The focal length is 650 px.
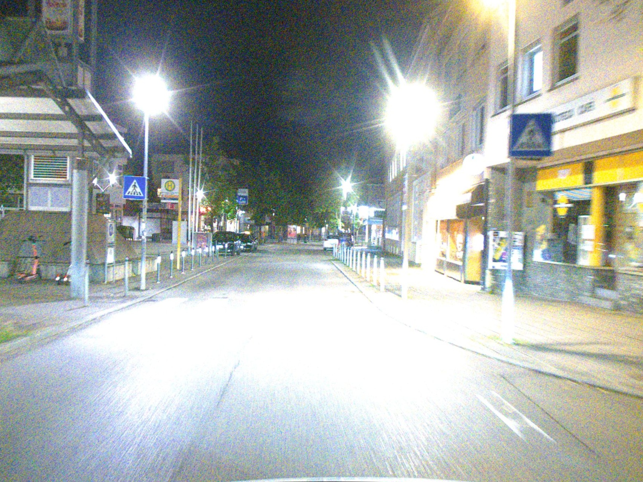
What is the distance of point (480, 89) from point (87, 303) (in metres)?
13.4

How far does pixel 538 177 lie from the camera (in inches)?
690

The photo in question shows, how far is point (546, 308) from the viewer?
13.8 m

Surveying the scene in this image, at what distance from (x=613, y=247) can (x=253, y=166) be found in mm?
65601

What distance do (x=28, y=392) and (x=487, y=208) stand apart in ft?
47.5

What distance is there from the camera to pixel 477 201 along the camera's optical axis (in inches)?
744

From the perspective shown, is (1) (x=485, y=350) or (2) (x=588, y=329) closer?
(1) (x=485, y=350)

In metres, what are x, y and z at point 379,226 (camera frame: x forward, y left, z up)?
(73.80, -6.65, 1.53)

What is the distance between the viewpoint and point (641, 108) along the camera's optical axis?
11062 mm

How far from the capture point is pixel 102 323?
11481 millimetres

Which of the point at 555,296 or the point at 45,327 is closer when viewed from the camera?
the point at 45,327

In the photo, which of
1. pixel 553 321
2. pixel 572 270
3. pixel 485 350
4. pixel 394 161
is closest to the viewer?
pixel 485 350

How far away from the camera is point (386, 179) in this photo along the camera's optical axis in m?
65.8

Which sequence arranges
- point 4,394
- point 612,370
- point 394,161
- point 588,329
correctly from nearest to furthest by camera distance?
point 4,394
point 612,370
point 588,329
point 394,161

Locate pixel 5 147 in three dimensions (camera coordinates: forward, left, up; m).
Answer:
(16.36, 7.97, 2.25)

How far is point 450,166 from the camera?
25.4 metres

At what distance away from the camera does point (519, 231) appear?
18278 millimetres

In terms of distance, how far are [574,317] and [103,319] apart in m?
8.83

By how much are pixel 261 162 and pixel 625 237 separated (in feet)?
221

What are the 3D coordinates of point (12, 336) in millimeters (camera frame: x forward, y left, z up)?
(8829, 4192, -1240)

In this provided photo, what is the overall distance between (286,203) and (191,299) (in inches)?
2462

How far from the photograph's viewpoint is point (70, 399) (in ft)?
20.0

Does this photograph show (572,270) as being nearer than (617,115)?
No
